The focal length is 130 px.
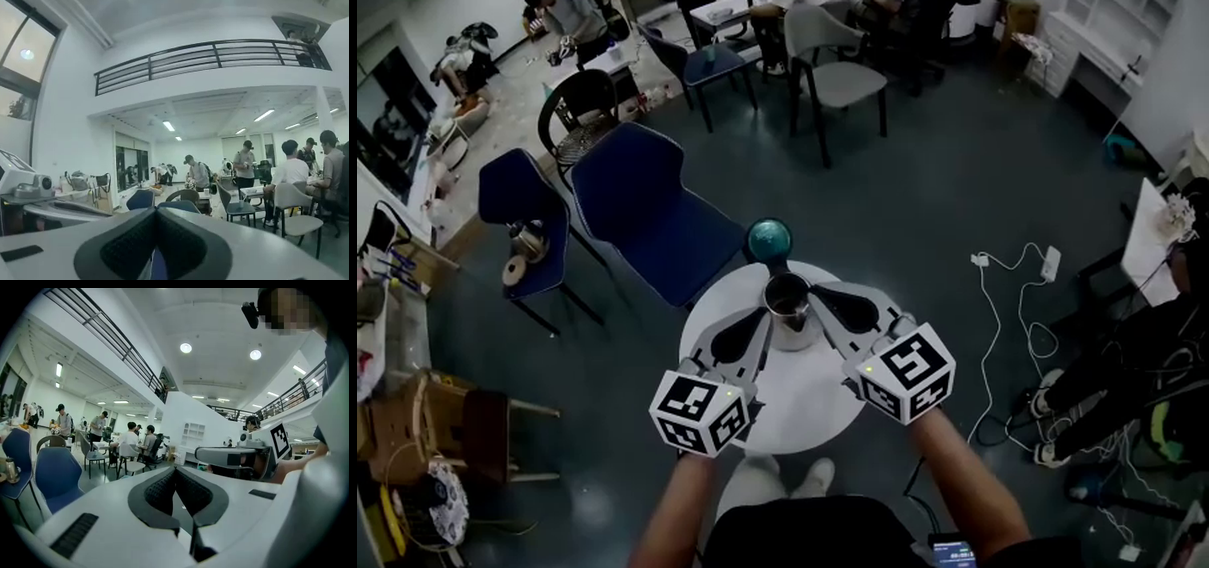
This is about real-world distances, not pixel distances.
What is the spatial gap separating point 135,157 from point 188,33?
5364 millimetres

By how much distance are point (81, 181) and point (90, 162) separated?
1221 mm

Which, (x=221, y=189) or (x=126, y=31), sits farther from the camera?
(x=126, y=31)

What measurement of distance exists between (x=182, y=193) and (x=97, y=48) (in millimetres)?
4846

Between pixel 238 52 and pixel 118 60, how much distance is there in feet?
10.689

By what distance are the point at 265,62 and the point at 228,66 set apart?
0.976 m

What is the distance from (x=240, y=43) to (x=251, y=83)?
1.310 meters

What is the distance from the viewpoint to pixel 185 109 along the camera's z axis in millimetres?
3986

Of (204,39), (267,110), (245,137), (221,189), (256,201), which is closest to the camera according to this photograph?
(221,189)

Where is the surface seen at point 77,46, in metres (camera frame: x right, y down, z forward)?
(-2.499, -2.565, 2.514)

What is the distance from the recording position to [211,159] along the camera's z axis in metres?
6.255

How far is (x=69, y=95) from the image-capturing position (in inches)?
92.93

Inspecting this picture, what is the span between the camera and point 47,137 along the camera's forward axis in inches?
71.35

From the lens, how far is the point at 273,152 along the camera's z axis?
256.63 inches

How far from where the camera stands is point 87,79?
295.7cm

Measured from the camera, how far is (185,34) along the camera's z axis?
121.45 inches

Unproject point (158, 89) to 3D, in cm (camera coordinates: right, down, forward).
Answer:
(-32.1, -108.6, 267.7)

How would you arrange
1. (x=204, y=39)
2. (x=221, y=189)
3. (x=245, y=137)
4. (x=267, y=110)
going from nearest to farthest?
(x=221, y=189) < (x=204, y=39) < (x=267, y=110) < (x=245, y=137)

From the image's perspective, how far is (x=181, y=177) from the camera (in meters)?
6.329

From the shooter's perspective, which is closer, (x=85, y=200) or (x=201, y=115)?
(x=85, y=200)

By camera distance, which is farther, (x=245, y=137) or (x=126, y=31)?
(x=245, y=137)

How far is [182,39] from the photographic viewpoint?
3070 mm

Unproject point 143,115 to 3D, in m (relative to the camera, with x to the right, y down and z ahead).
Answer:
(-1.023, -0.803, 4.185)
